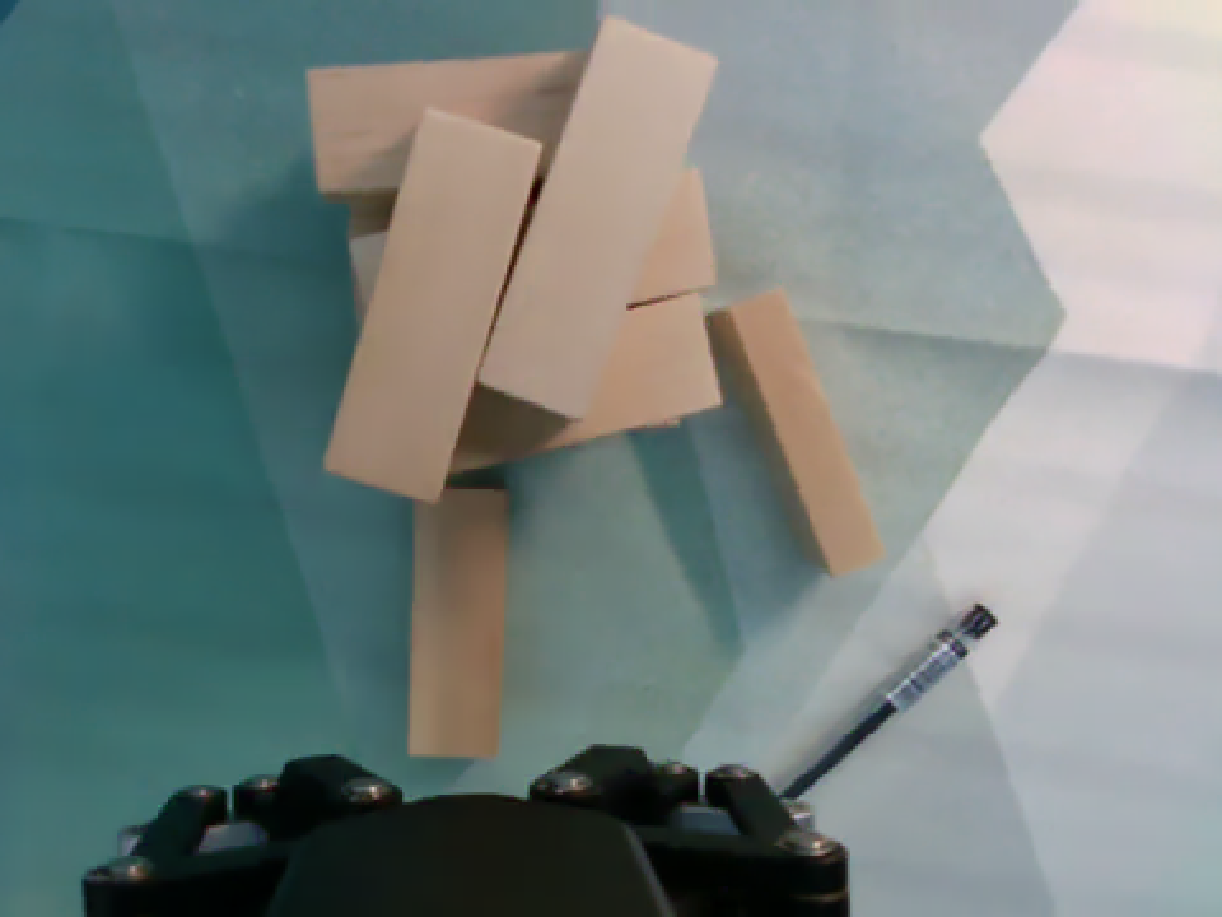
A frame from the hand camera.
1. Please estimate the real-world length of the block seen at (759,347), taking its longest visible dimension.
8.0 centimetres
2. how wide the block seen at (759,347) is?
1.9 centimetres
